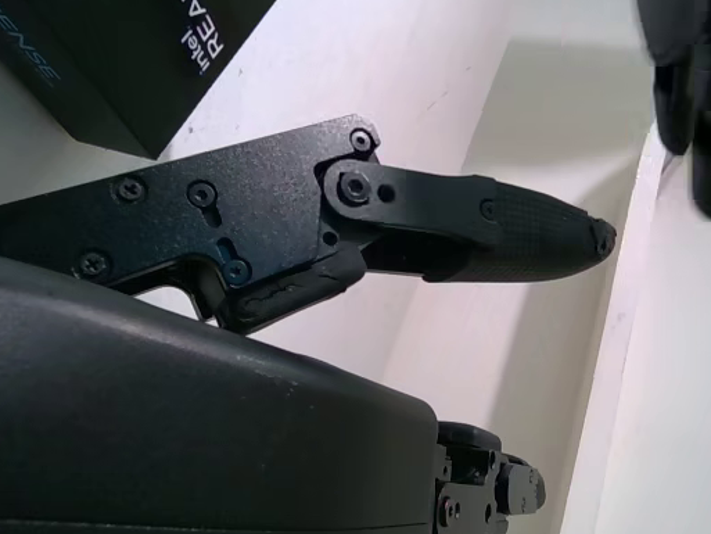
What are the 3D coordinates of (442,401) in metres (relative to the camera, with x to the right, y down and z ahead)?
(0.129, 0.199, 0.798)

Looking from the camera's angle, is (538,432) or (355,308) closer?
(355,308)

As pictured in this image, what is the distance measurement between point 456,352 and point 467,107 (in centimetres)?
37.2

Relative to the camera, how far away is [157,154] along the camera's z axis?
0.672 feet

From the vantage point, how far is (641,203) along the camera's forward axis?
0.73 m

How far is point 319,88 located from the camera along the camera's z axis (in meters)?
0.39

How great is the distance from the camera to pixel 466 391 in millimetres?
797

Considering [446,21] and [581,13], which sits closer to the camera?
[446,21]

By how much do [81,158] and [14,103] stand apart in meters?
0.03

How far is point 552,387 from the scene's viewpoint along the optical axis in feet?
2.55

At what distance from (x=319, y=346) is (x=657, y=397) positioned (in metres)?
0.52

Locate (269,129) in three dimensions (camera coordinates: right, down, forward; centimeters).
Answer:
(-5.3, -8.5, 34.3)

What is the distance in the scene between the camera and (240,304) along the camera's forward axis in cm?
8.2

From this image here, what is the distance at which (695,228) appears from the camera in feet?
2.75

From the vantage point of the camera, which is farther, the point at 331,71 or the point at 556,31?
the point at 556,31

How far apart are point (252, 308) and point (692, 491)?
790 mm

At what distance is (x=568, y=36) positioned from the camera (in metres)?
0.99

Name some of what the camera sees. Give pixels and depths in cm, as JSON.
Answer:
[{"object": "box", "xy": [119, 29], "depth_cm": 17.8}]
